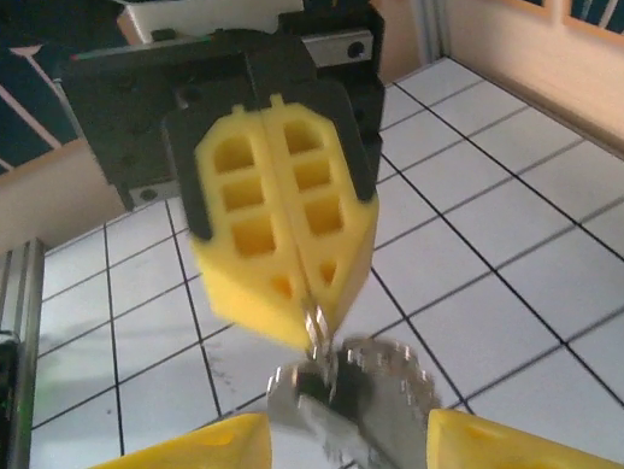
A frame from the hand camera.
range to point (554, 71) (centimeters): 59
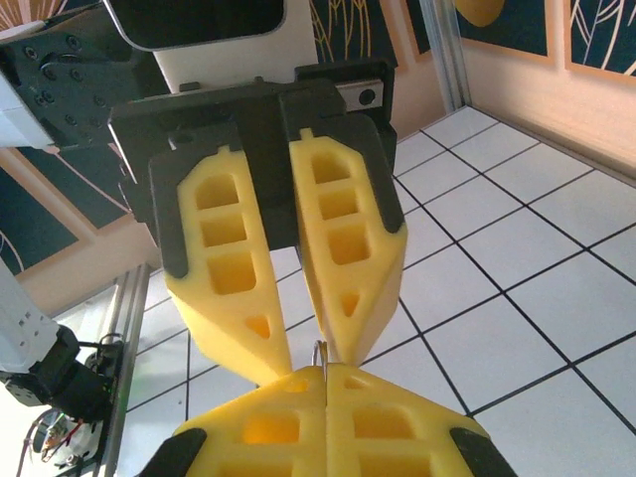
range to point (125, 99) (centimeters): 19
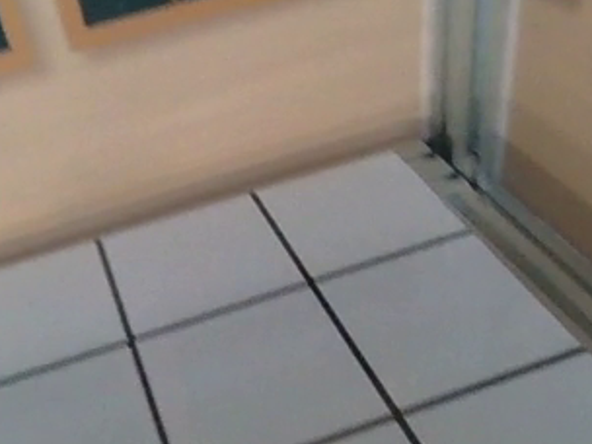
range to point (491, 306) (centimeters): 39
